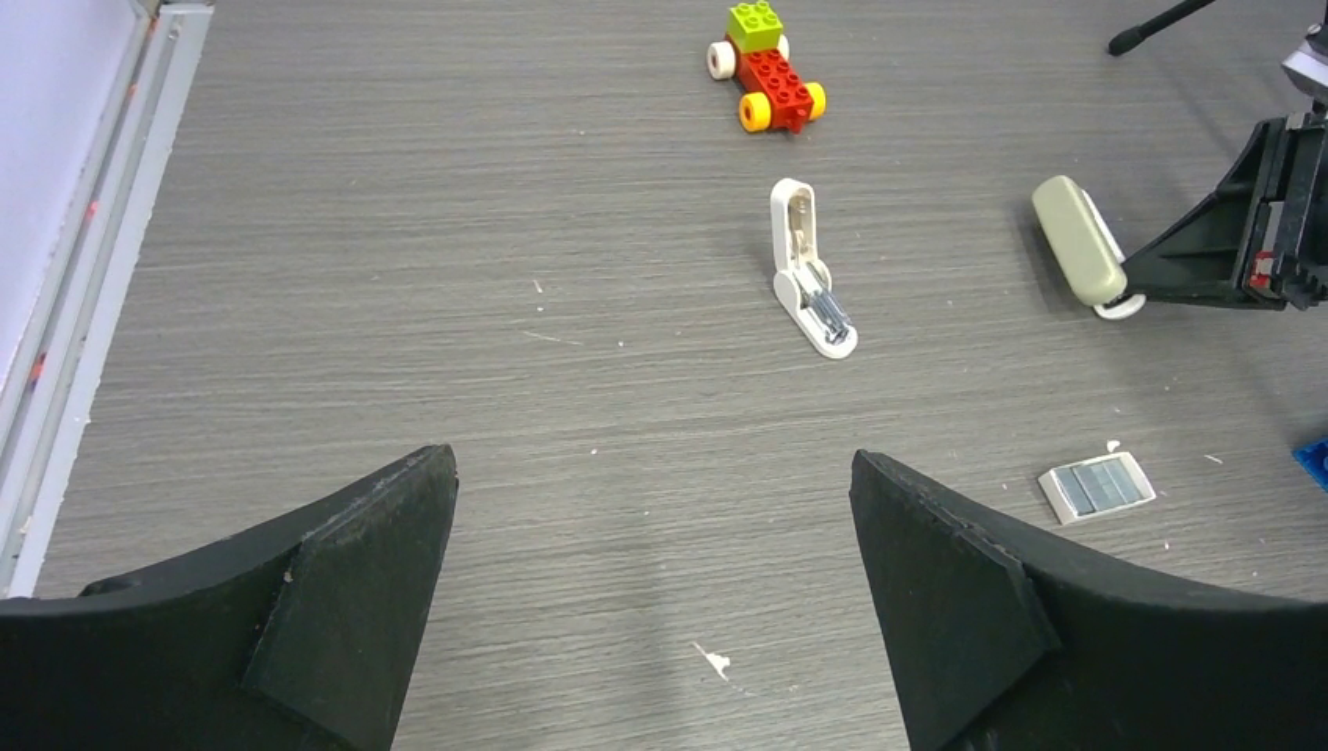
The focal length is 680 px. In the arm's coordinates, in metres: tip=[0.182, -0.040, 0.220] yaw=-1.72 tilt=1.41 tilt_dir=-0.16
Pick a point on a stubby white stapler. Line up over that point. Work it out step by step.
Stubby white stapler: pixel (804, 296)
Where the gripper would land: (616, 634)
Offset right in the picture ≈ 0.111 m
Offset up in the picture ≈ 0.200 m
Picture right, in the arm's axes = (cos(yaw), sin(yaw)) = (cos(-1.72), sin(-1.72)) = (-0.149, -0.989)
Picture up, in the arm's axes = (-sin(yaw), cos(yaw)) = (0.989, -0.149)
Move = offset right × picture right + offset up × picture up = 0.111 × (-0.149, -0.989) + 0.200 × (0.989, -0.149) = (0.181, -0.140) m
Target = tip + move = (0.182, -0.040) + (0.181, -0.140) = (0.363, -0.180) m
Length of the move = √(0.181² + (-0.140)²) = 0.229 m
Lined up before moving (within 0.02 m)? 0.229 ≥ 0.02, so no
